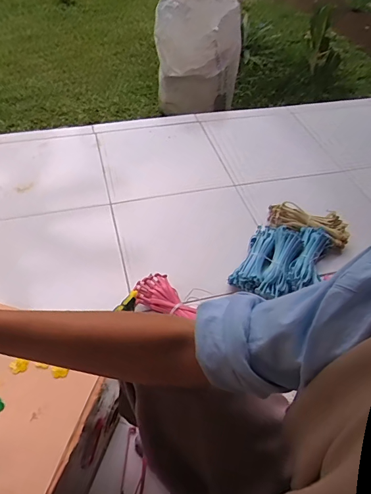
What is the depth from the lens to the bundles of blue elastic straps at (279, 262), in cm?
96.2
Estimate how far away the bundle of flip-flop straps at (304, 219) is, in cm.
105.8
